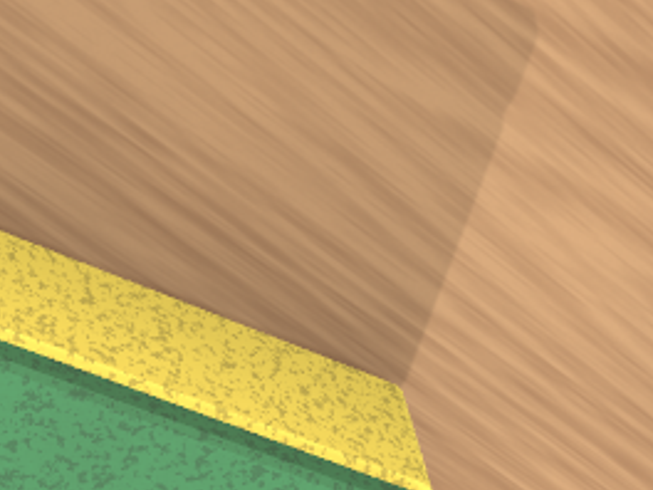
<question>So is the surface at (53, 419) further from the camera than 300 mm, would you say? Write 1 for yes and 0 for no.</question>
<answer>0</answer>
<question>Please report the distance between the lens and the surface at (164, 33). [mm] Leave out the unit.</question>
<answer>200</answer>
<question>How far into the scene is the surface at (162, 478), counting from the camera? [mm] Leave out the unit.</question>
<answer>199</answer>
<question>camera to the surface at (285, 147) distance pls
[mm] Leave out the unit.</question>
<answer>213</answer>
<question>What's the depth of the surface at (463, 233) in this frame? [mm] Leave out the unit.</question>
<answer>226</answer>
